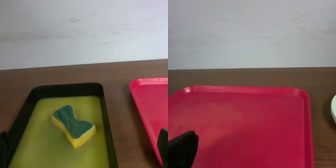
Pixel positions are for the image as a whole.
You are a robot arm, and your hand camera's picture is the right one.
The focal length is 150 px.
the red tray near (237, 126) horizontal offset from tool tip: Left by 0.07 meters
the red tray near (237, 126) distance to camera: 0.35 meters
